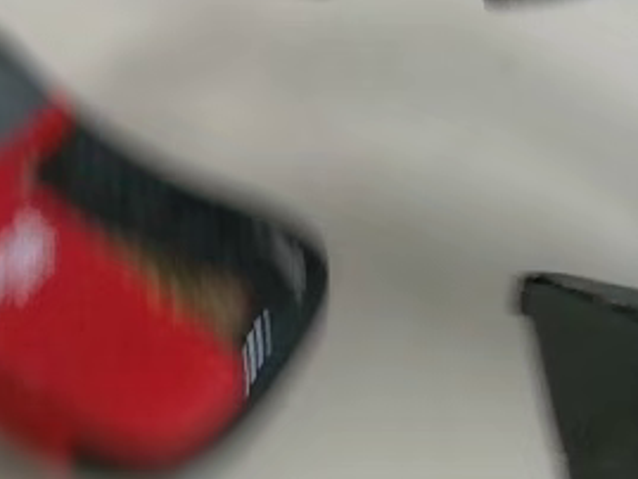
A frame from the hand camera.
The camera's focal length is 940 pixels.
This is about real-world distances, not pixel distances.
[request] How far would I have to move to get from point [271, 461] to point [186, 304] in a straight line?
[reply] 2 in
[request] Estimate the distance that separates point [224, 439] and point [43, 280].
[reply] 3 in
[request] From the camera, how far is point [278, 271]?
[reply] 12 in
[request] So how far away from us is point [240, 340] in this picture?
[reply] 11 in
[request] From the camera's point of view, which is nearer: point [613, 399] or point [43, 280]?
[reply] point [613, 399]
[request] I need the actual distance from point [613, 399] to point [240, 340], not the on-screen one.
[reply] 8 in
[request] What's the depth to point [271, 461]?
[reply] 10 in
